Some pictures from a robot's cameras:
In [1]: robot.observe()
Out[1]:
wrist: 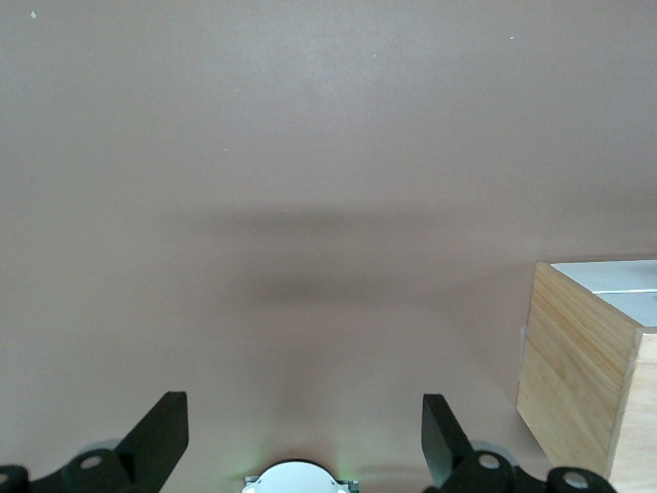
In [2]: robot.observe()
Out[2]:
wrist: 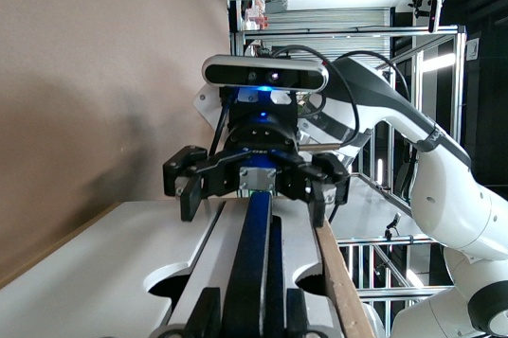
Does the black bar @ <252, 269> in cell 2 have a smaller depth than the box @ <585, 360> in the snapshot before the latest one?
yes
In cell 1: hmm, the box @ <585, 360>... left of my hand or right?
right
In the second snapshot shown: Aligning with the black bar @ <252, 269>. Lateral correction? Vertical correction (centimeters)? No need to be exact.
right: 0 cm, up: 2 cm
